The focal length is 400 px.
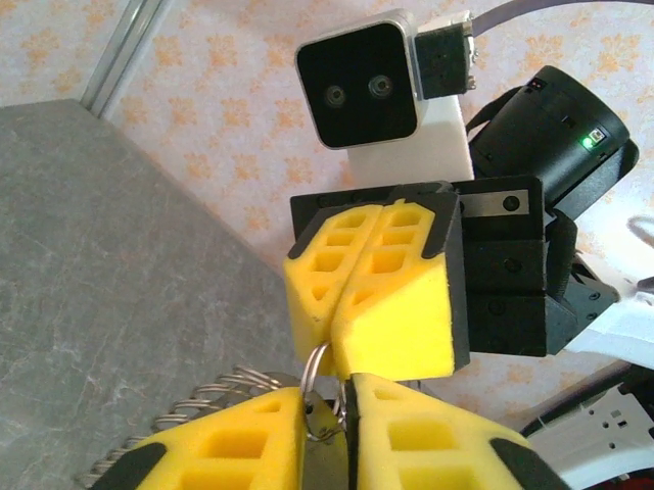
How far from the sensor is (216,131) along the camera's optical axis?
68.8 cm

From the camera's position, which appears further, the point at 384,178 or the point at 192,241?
the point at 192,241

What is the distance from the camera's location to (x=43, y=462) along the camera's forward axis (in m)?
0.325

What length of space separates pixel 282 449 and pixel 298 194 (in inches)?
25.84

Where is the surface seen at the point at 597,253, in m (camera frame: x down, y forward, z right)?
(0.013, 0.650, 0.449)

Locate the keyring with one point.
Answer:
(317, 356)

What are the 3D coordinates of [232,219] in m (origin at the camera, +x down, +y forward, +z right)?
(-0.049, 0.755, -0.168)

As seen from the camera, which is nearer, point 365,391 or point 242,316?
point 365,391

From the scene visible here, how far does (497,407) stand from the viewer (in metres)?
0.806

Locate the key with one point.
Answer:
(323,449)

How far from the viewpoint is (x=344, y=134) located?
0.527ft

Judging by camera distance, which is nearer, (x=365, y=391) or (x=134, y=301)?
(x=365, y=391)

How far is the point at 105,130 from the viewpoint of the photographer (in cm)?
66.2

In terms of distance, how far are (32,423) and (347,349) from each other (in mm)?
371

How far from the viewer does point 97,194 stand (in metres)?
0.557

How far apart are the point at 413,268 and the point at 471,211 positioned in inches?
2.63

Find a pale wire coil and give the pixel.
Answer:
(198, 400)

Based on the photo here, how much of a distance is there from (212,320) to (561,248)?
1.450 feet

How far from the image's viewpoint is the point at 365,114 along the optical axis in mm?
154

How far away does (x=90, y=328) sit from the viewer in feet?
1.395
